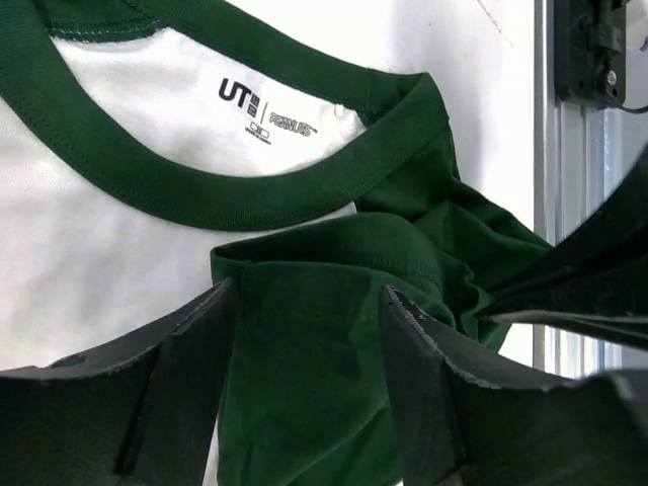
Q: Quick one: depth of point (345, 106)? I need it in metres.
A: ~0.206 m.
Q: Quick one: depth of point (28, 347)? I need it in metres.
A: ~0.149 m.
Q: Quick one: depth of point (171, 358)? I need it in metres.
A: ~0.089 m.
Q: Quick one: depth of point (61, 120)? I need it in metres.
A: ~0.151 m.
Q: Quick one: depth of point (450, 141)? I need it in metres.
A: ~0.215 m.
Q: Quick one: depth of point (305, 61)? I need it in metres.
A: ~0.196 m.
